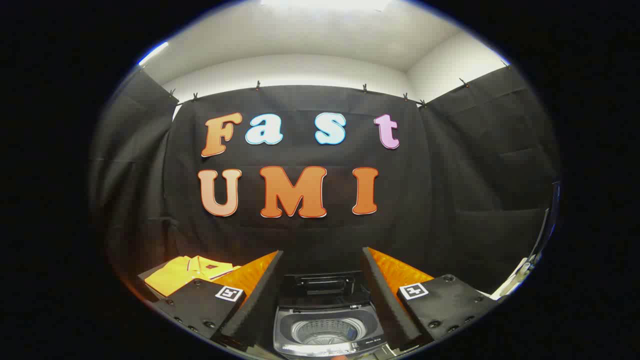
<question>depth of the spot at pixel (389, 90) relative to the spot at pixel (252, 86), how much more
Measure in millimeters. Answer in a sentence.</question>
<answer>The distance from the camera to the spot at pixel (389, 90) exceeds that to the spot at pixel (252, 86) by 167 millimeters.</answer>
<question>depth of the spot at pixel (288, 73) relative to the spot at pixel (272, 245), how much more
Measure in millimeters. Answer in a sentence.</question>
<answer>The distance from the camera to the spot at pixel (288, 73) exceeds that to the spot at pixel (272, 245) by 209 millimeters.</answer>
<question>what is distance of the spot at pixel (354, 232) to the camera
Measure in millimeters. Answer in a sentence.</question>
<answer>The depth at the spot at pixel (354, 232) is 868 millimeters.</answer>
